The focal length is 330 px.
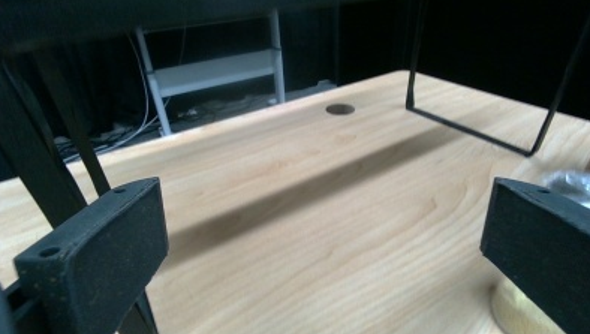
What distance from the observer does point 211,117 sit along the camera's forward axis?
2.076 meters

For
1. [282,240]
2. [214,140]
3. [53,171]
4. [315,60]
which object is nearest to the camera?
[53,171]

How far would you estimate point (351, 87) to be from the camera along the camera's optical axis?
63.9 centimetres

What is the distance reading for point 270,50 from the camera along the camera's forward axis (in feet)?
6.552

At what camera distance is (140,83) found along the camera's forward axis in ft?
6.190

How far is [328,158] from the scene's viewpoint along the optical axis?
42.0 cm

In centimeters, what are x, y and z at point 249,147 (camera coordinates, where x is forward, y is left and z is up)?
(45.3, 6.4, 2.7)

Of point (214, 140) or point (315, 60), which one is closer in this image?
point (214, 140)

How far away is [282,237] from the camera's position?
0.305m

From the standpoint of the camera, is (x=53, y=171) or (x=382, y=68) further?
(x=382, y=68)

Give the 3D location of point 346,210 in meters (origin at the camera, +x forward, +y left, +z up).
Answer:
(0.333, -0.053, -0.044)

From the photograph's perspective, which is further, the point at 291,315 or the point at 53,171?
the point at 291,315

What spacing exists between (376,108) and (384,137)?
10.3 cm

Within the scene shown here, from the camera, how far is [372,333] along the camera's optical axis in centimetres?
22.3

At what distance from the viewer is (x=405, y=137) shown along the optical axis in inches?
18.13

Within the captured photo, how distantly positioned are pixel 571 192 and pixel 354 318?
0.154 m

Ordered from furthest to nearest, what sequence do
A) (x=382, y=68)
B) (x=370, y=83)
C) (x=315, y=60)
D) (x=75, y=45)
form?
(x=315, y=60) → (x=75, y=45) → (x=382, y=68) → (x=370, y=83)

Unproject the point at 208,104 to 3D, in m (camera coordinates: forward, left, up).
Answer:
(2.179, 0.578, 0.422)

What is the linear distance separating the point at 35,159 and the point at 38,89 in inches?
78.12

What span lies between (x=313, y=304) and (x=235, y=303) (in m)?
0.060

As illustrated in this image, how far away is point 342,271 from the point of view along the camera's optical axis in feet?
0.880

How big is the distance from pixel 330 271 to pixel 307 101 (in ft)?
1.244

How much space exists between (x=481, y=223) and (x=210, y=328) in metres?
0.258
